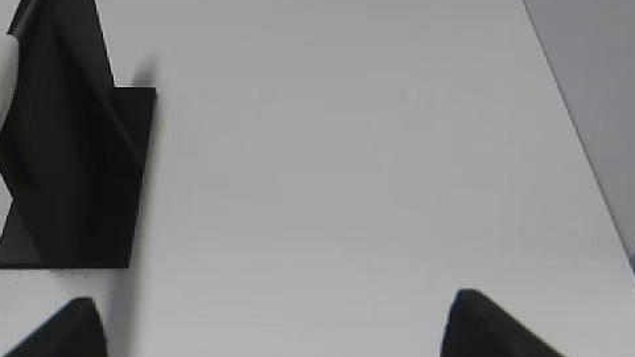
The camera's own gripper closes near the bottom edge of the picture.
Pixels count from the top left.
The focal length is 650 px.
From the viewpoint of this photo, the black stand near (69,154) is thirty-six centimetres away.
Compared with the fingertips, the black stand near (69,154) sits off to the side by eleven centimetres to the left.
